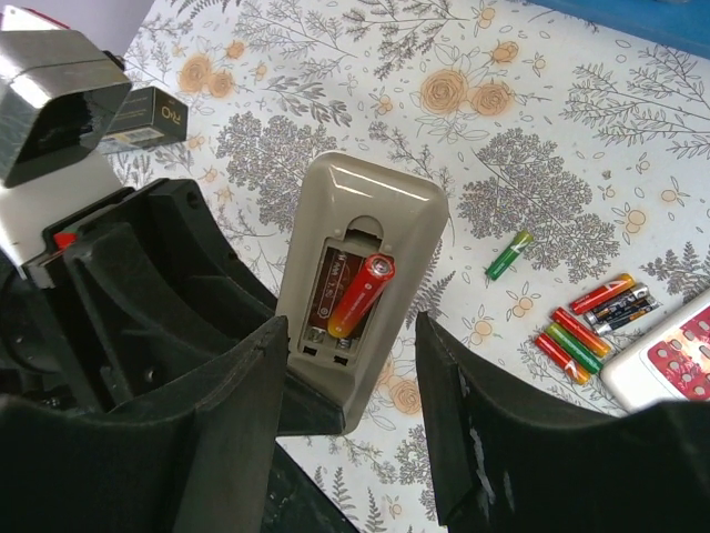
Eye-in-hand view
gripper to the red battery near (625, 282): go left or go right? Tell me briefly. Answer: Right!
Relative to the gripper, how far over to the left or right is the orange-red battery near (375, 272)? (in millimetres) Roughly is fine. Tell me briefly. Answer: 8 millimetres right, more or less.
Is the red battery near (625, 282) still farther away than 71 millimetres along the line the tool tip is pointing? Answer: yes
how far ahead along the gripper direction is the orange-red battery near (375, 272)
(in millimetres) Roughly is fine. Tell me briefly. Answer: I'd say 9 millimetres.
